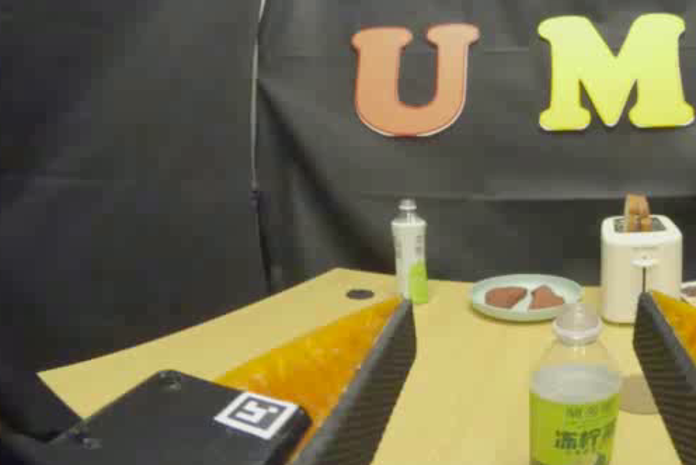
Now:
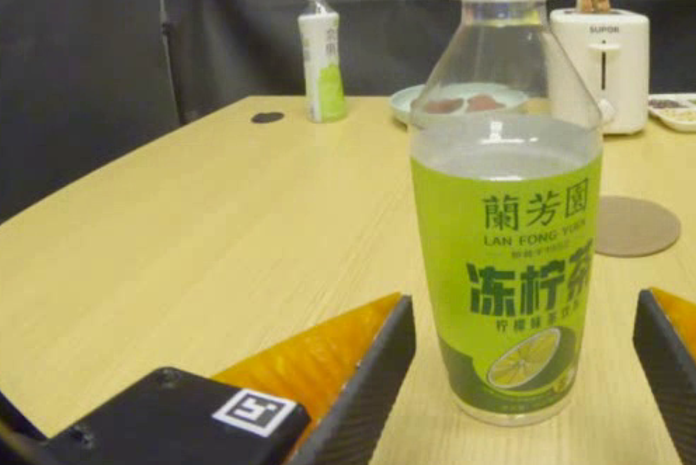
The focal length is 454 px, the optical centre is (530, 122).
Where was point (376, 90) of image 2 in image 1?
[454, 276]
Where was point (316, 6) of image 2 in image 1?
[406, 215]
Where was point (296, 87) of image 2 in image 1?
[385, 270]
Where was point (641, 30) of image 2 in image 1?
[676, 245]
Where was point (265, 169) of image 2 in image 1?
hidden
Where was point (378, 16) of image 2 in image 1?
[453, 213]
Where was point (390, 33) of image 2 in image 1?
[465, 229]
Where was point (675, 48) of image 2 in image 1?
out of view
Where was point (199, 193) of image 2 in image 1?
hidden
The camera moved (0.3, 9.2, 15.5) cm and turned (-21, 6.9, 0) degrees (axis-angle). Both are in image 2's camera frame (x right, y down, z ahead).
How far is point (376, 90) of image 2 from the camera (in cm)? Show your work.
In image 1: (454, 276)
Lens distortion: too large to triangulate
Estimated depth ≈ 82.0 cm
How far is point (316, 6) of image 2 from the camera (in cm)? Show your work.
In image 1: (406, 215)
Lens distortion: too large to triangulate
Estimated depth ≈ 56.4 cm
